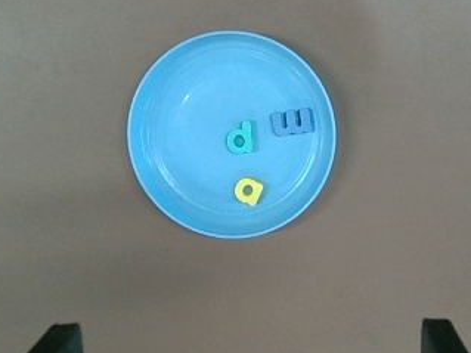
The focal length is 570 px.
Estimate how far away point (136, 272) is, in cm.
57.8
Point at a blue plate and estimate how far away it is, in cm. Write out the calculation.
Position in the image: (161, 177)
Edge pixels: (127, 135), (337, 135)
Size in pixels = 337 - 127 = 210 px
True size ≈ 19.8 cm
Distance from the camera = focal length × true size / size in pixels = 570 × 19.8 / 210 = 53.7 cm
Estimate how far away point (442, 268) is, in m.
0.57
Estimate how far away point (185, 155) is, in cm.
56.2
